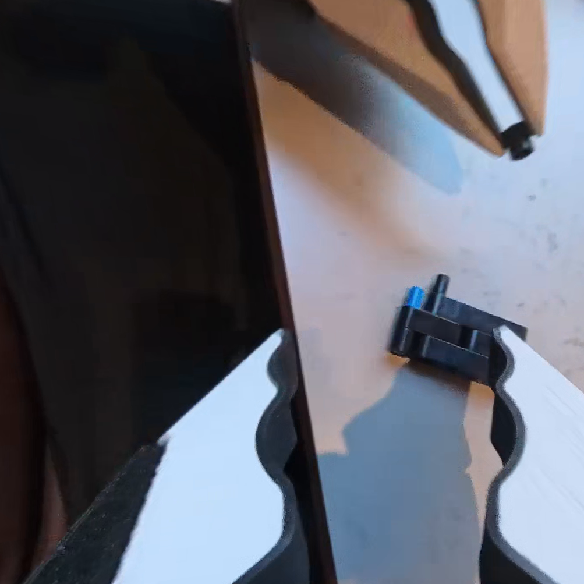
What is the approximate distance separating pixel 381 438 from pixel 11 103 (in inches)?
9.44

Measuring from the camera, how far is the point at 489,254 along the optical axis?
172 millimetres

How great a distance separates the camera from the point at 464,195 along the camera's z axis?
0.18 m

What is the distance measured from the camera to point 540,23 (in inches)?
4.77

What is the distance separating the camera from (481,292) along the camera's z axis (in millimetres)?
166

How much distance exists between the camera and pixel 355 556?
13.2 centimetres

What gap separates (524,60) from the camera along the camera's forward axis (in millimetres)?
123

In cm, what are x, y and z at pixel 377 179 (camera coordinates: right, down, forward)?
(3.4, -3.9, 17.8)

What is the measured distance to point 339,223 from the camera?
0.561 feet

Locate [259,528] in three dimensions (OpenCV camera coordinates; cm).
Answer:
(-0.5, 3.7, 7.1)

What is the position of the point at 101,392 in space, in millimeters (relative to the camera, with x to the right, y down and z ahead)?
(-80, 48, 227)

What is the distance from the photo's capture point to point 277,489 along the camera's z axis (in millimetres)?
78

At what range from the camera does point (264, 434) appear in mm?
93
